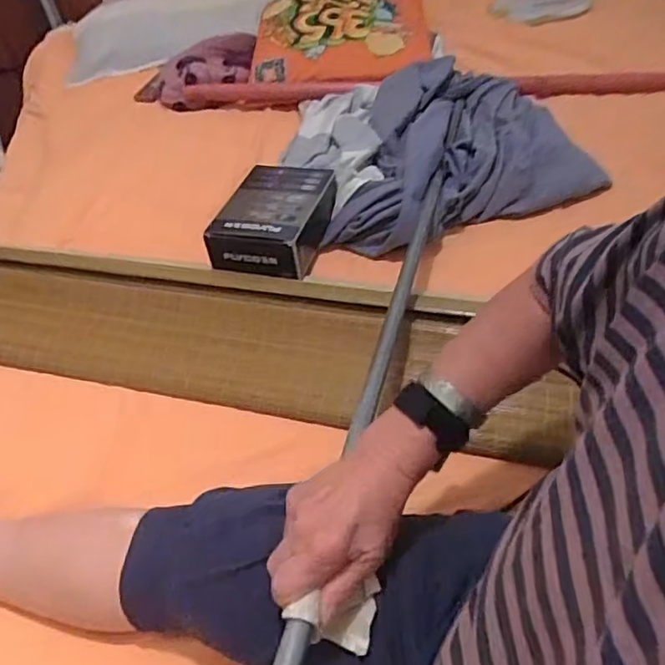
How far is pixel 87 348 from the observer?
81.5cm

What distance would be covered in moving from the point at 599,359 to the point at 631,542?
129 mm

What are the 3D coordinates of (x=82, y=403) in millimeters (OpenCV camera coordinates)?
(-316, 89, 775)

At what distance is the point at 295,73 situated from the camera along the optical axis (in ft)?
3.861

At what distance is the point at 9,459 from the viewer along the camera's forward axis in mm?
736

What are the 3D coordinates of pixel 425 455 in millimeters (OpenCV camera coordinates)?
(71, 94, 468)

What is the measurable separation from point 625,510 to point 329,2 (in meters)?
1.215

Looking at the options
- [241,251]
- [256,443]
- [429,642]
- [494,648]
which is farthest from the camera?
[241,251]

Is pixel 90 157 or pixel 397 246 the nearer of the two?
pixel 397 246

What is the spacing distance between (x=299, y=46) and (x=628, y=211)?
67.9 cm

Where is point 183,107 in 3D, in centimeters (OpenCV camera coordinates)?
(-30.1, -45.5, 124.2)

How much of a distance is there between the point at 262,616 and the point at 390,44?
106.3 centimetres

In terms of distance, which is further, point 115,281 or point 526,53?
point 526,53

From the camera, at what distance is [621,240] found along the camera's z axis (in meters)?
0.392

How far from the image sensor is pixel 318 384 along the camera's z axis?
0.743 metres

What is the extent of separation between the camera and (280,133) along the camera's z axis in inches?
50.34

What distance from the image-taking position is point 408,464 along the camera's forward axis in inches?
18.32

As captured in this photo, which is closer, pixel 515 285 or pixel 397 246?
pixel 515 285

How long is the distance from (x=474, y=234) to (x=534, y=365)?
486 millimetres

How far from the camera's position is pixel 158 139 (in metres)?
1.263

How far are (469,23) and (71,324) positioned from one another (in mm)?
1043

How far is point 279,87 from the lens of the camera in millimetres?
1188

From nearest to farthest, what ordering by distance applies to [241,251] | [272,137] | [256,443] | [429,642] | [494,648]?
[494,648], [429,642], [256,443], [241,251], [272,137]
